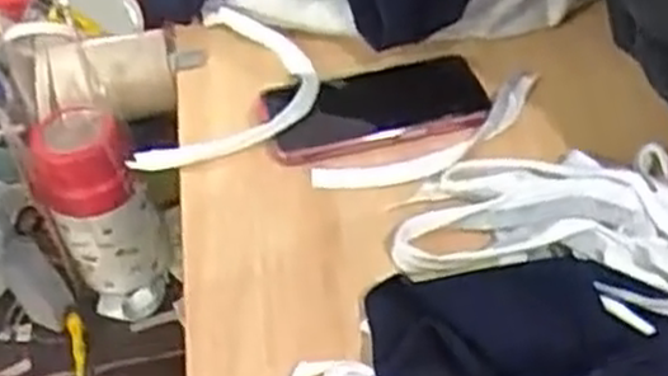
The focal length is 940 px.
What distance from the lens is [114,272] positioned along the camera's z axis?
3.387 ft

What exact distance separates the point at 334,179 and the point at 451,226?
97 millimetres

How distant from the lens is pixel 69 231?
986mm

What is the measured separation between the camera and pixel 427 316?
52.7cm

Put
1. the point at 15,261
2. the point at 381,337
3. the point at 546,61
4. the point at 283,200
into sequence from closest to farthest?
the point at 381,337 → the point at 283,200 → the point at 546,61 → the point at 15,261

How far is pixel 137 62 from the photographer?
1035mm

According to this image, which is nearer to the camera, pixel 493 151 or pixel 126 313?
pixel 493 151

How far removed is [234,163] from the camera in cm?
67.2

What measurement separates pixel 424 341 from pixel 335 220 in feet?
0.408

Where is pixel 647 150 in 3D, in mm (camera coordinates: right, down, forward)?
(215, -26, 633)

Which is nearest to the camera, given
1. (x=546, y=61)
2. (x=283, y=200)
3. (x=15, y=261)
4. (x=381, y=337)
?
(x=381, y=337)

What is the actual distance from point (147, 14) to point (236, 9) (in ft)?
1.545

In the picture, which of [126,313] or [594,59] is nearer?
[594,59]

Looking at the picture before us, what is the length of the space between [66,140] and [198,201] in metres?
0.335

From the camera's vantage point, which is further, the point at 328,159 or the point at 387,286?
the point at 328,159

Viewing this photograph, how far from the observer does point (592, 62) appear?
2.344 feet

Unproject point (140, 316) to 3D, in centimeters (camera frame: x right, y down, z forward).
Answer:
(-21.1, 14.1, 104.0)

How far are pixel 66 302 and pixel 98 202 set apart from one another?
5.58 inches

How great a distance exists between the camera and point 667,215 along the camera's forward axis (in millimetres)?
576

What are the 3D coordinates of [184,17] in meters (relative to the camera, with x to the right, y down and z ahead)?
(-0.125, -0.143, 0.800)

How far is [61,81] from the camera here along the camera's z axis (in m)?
1.077

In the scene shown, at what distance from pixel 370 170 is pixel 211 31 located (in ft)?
0.694

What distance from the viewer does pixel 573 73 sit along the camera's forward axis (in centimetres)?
71.8
